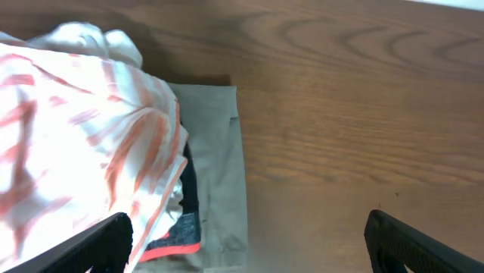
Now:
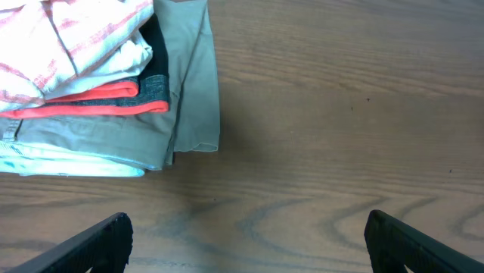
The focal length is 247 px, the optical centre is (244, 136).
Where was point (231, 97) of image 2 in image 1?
[259, 199]
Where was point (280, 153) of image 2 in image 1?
[305, 261]
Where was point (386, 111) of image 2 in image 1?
[412, 207]
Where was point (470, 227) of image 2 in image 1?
out of view
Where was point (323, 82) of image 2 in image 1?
[353, 175]
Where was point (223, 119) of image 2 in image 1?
[250, 226]
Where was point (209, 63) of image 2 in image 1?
[236, 160]
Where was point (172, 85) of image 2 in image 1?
[201, 213]
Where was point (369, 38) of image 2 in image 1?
[407, 113]
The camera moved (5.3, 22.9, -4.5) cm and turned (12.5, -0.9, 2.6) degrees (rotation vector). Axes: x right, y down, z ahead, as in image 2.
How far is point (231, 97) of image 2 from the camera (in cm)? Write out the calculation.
In image 1: (259, 199)
Lens distortion: small
Without the rotation = (259, 199) rotated by (-12.5, 0.9, -2.6) degrees = (269, 260)
Disparity in y = 260 - 97 = 163 px
Pixels from centre = 260 - 136 = 124 px
Depth = (focal length · move down - pixels from centre · move ahead) / disparity = (247 · 22.9 - 124 · (-4.5)) / 163 = (5656.3 - (-558)) / 163 = 6214.3 / 163 = 38.1 cm
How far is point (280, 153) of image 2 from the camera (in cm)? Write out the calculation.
In image 1: (305, 261)
Lens distortion: small
Without the rotation = (305, 261) rotated by (-12.5, 0.9, -2.6) degrees = (327, 336)
Disparity in y = 336 - 153 = 183 px
Pixels from centre = 336 - 136 = 200 px
Depth = (focal length · move down - pixels from centre · move ahead) / disparity = (247 · 22.9 - 200 · (-4.5)) / 183 = (5656.3 - (-900)) / 183 = 6556.3 / 183 = 35.8 cm
